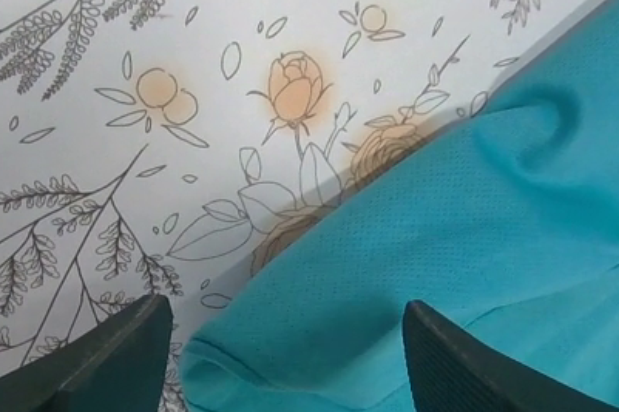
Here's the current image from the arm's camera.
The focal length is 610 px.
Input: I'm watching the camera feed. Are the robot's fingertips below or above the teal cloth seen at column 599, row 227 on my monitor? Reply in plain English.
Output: In the picture, the robot's fingertips are below the teal cloth seen at column 599, row 227.
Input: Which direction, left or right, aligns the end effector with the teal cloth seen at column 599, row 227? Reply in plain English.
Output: Aligning the TCP with the teal cloth seen at column 599, row 227 requires a shift to the right.
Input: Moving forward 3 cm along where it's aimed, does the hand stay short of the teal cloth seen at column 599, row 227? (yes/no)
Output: yes
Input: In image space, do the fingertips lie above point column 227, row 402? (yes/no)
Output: Yes.
